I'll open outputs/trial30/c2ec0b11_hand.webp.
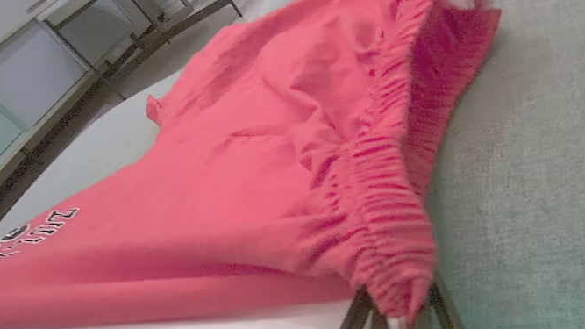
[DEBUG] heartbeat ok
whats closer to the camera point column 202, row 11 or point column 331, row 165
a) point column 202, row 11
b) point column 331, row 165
b)
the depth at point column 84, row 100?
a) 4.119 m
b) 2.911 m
b)
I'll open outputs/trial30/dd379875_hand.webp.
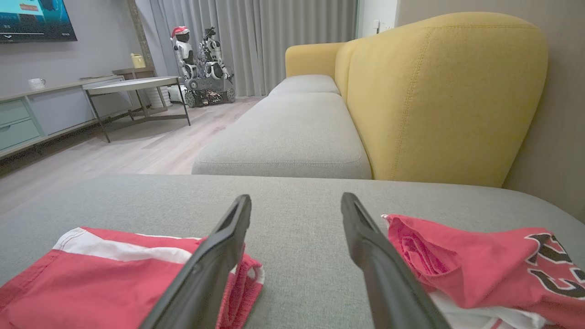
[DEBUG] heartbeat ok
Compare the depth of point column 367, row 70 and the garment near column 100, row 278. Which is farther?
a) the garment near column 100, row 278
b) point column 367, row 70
b)
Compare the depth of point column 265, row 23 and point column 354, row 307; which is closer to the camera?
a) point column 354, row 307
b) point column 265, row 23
a)
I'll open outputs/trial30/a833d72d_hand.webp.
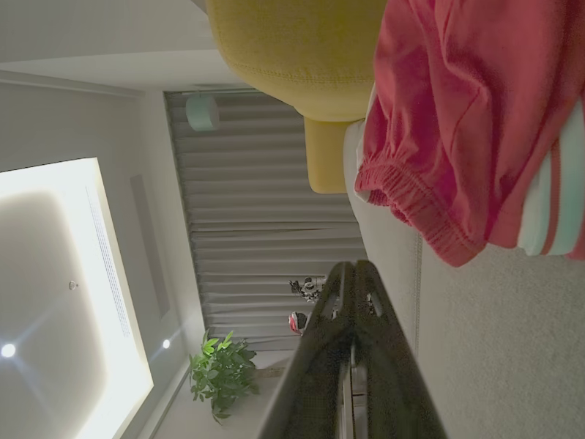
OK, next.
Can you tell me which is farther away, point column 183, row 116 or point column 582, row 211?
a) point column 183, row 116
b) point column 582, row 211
a)
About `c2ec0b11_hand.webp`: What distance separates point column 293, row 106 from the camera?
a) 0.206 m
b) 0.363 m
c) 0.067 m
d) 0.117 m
a)
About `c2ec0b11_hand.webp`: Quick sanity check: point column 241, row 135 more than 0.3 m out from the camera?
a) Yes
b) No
b)
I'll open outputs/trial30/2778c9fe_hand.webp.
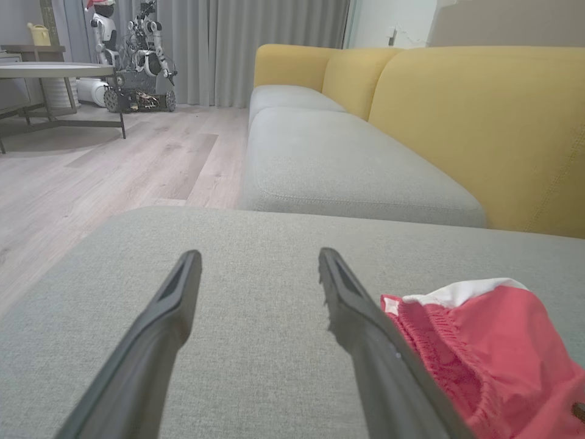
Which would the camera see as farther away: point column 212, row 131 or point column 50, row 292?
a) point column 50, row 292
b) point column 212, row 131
b)
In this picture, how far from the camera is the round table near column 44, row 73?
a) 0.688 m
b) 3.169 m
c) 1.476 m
c)
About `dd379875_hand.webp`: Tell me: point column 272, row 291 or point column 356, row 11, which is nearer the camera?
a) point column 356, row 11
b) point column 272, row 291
b)
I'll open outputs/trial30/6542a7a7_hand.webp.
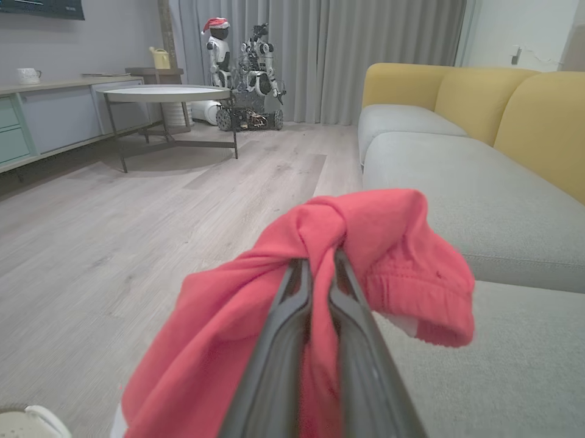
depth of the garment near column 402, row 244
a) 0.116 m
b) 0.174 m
a)
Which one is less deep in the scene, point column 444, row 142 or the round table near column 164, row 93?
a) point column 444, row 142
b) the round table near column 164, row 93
a)
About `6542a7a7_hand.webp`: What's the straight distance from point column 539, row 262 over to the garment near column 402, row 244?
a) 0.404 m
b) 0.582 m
b)
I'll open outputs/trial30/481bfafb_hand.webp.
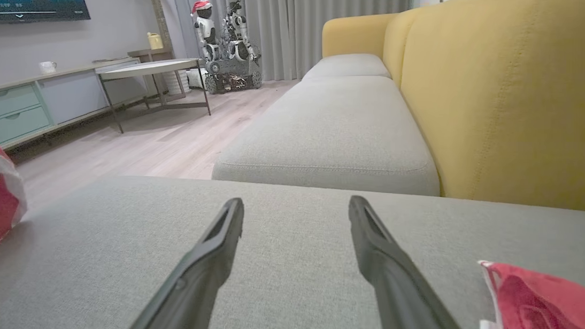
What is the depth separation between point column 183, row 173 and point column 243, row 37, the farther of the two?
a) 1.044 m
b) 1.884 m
b)
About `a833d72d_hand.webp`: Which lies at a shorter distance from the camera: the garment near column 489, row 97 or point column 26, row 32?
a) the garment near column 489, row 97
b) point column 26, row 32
a)
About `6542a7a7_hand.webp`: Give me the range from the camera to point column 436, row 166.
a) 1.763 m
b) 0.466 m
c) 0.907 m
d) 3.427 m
c)
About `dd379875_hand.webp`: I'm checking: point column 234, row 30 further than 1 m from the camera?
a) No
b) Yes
b)
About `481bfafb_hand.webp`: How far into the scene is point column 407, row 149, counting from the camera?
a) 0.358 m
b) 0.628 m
b)
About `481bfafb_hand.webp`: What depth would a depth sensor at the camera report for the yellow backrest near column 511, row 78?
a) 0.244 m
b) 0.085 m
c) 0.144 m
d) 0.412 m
d)
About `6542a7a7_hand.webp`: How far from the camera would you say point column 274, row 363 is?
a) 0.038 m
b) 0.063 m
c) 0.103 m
b)
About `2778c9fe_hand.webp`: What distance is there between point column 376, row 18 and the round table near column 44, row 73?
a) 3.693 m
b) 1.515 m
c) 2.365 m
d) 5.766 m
c)
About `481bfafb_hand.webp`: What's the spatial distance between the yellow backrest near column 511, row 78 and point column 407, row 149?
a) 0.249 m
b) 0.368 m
a)
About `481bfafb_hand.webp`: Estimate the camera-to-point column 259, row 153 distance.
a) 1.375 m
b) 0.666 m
b)
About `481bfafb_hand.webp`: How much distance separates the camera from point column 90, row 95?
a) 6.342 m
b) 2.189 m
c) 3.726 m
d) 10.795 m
b)
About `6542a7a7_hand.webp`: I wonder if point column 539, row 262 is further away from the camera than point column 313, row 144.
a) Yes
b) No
b)
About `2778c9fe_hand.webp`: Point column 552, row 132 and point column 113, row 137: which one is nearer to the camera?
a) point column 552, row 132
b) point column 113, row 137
a)
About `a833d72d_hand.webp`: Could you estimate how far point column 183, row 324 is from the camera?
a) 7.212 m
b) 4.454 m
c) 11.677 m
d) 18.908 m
b)
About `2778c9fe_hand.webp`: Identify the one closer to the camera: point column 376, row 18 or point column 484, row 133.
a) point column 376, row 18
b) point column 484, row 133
b)
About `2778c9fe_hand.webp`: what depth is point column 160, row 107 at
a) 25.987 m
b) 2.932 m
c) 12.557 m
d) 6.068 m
b)
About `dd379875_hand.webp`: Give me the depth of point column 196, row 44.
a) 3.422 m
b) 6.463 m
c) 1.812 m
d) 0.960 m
a)
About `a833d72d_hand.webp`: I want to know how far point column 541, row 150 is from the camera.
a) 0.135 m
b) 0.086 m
a)
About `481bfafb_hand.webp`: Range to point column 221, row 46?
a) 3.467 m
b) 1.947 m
a)
